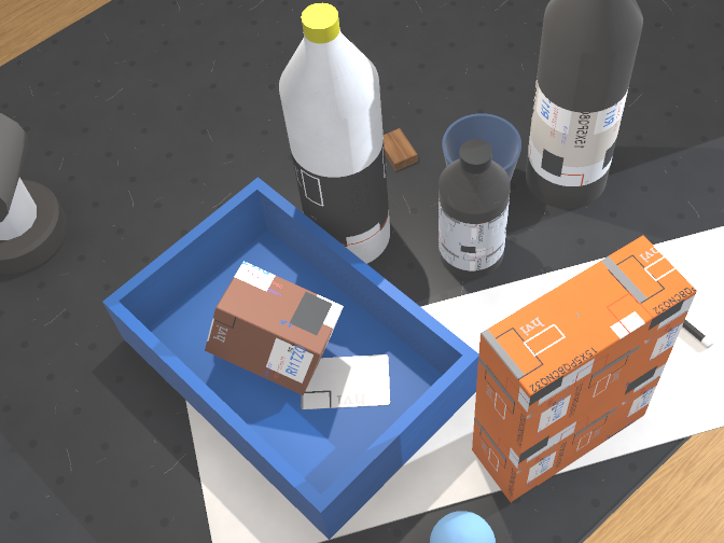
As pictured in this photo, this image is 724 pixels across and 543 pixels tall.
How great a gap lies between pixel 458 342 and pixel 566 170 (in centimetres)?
23.3

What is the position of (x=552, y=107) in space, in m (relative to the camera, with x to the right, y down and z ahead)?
(0.182, -0.157, 0.950)

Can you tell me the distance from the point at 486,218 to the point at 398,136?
218 millimetres

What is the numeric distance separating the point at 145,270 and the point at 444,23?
507 mm

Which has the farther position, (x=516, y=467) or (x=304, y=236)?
(x=304, y=236)

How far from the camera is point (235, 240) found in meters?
1.039

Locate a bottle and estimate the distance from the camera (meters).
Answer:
[473,211], 0.931 meters

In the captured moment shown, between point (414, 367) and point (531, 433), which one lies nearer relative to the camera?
point (531, 433)

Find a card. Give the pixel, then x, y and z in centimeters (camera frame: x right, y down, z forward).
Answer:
(348, 383), at (-1.3, 10.8, 96.8)

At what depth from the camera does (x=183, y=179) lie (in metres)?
1.123

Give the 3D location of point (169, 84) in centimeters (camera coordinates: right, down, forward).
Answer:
(-23.1, -22.5, 120.2)

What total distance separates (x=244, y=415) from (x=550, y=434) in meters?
0.307

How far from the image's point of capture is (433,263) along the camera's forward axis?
3.418ft

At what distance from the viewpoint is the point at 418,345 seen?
963mm

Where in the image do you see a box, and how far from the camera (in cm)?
(272,328), 90.0 cm

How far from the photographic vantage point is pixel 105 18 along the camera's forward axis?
49.98 inches

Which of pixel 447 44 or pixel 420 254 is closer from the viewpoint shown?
pixel 420 254

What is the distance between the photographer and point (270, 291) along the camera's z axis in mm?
925

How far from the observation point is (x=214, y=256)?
102.8 centimetres

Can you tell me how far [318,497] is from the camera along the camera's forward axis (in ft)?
2.738
